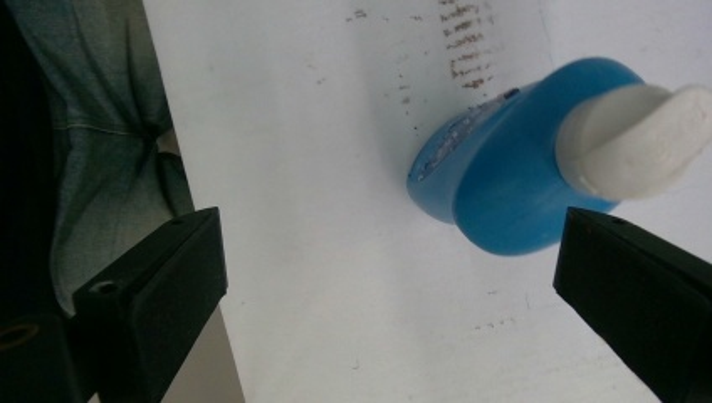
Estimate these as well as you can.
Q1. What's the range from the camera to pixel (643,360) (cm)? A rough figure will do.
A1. 7 centimeters

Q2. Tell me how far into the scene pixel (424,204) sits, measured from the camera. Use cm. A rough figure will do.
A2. 25 centimeters

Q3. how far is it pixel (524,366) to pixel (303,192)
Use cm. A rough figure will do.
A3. 24 centimeters

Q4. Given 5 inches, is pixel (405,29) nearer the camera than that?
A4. No

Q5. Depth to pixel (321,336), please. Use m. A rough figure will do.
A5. 0.31 meters

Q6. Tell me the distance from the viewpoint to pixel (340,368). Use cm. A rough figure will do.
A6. 31 centimeters

